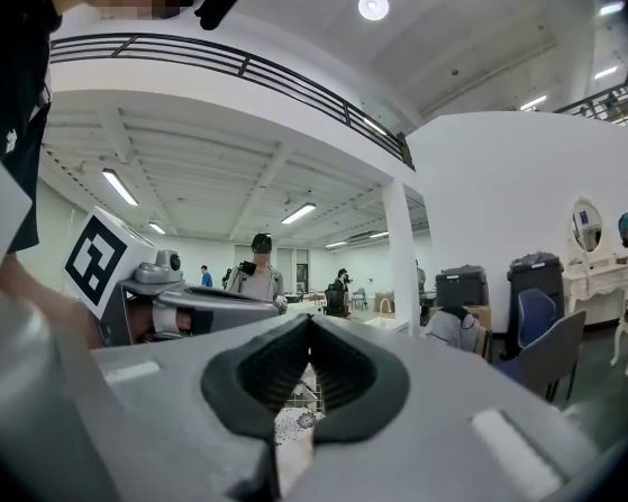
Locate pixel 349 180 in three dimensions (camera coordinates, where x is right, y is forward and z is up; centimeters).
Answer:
(63.9, 277.6, 123.4)

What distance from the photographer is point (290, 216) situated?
3465 millimetres

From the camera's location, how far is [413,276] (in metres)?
2.095

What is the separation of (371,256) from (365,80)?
5296 mm

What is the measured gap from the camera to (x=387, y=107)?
11.957 ft

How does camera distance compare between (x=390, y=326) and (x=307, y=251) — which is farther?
(x=307, y=251)

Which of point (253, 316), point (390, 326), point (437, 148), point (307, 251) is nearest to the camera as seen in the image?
point (253, 316)

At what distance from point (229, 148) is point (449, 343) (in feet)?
10.279

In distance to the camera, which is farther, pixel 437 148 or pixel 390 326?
pixel 437 148

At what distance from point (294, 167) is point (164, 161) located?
1930 mm

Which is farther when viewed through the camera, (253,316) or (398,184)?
(398,184)

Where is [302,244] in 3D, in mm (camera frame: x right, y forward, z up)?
(-373, 5633, 222)

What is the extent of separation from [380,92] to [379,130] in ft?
5.899

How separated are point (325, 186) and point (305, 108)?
1.536 meters

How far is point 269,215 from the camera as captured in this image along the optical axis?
4.003m

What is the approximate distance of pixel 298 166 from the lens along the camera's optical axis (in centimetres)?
228.1

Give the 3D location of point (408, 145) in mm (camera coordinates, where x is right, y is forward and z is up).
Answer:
(2128, 3061, 2298)

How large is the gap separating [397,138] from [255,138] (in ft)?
10.772

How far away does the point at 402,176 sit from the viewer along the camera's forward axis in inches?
96.66

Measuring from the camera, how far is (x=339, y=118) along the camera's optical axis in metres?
2.118

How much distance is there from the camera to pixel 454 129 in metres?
2.219

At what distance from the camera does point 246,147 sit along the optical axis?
1.798m

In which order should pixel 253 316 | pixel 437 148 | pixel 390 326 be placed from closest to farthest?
pixel 253 316
pixel 390 326
pixel 437 148
